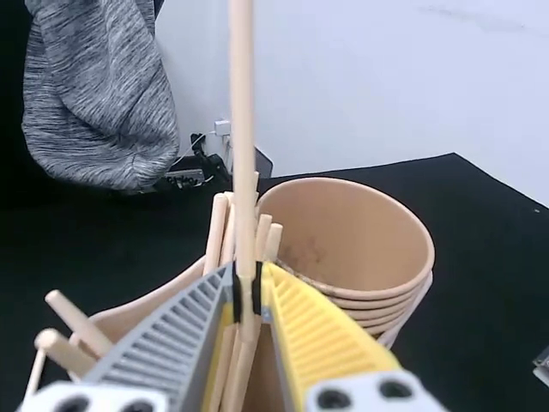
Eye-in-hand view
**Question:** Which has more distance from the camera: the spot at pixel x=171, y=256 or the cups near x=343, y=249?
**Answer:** The spot at pixel x=171, y=256 is further away.

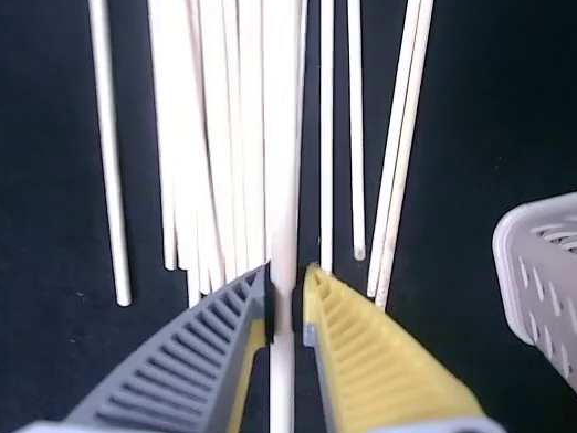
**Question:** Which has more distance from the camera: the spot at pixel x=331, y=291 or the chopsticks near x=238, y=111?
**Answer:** The chopsticks near x=238, y=111 is further away.

